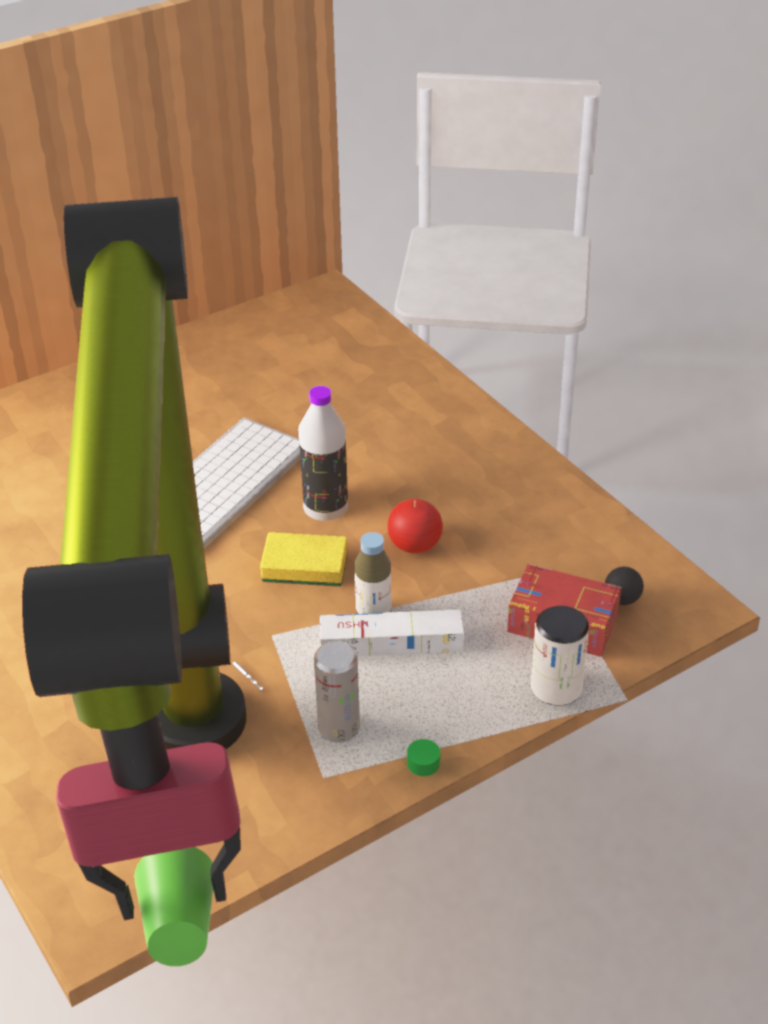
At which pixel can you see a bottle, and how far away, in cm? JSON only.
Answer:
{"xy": [373, 576], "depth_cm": 194.4}

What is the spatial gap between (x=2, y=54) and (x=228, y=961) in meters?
1.563

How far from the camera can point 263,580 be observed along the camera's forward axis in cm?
207.2

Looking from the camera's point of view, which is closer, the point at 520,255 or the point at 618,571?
the point at 618,571

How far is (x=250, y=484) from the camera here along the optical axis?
2.211 m

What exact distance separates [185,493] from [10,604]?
0.563 metres

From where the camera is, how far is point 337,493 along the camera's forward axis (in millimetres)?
2147

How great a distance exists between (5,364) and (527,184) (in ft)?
8.854

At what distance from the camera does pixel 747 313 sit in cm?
417.0

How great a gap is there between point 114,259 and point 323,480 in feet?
2.645

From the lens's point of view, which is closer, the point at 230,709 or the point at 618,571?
the point at 230,709

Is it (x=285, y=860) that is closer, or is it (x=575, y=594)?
(x=285, y=860)

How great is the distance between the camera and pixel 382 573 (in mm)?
1946

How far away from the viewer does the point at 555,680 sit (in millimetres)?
1860

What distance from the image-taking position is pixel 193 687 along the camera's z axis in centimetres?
178.6

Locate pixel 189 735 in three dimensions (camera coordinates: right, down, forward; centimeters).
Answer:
(-23.9, 27.5, 182.0)

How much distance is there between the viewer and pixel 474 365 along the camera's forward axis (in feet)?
13.111

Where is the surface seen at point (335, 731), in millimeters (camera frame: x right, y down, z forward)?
(-60, 272, 1834)

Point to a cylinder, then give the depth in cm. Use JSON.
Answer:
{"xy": [423, 757], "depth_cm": 180.5}
